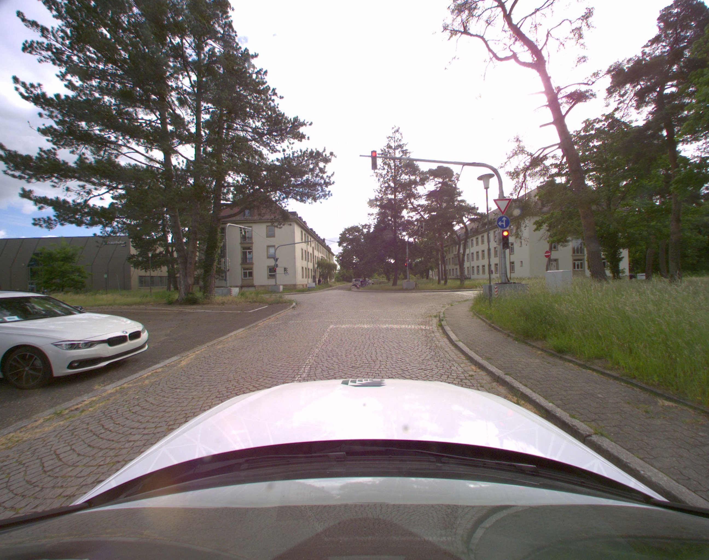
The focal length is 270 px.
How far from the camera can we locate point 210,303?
1726 centimetres

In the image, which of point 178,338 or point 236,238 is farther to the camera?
point 236,238

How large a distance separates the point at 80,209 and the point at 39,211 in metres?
1.24

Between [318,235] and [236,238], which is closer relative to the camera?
[236,238]

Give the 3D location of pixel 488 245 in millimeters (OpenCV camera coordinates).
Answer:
(5090, -1285, 10454)

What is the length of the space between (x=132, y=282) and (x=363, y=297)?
151ft

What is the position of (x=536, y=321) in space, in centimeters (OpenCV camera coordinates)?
(390, 93, 585)

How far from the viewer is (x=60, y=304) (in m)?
5.51

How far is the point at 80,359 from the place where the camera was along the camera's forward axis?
13.9 ft

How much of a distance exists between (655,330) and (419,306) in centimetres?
1082

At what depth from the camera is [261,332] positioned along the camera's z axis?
8.35 metres

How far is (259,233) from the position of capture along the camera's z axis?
4533 cm

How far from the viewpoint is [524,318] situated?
22.0 feet

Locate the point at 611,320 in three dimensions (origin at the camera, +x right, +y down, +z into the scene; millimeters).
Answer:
(4669, 761, 4923)

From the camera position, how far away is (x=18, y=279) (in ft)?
150

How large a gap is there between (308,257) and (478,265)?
135 feet

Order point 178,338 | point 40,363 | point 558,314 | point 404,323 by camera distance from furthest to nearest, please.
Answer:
point 404,323
point 178,338
point 558,314
point 40,363

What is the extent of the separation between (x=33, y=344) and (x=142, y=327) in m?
1.58

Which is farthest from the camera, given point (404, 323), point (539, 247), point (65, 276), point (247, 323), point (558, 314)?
point (539, 247)

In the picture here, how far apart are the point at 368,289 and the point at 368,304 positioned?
22.1 m

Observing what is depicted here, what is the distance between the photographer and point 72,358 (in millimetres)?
4184

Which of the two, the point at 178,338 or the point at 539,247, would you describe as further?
the point at 539,247

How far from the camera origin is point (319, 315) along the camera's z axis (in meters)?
11.7
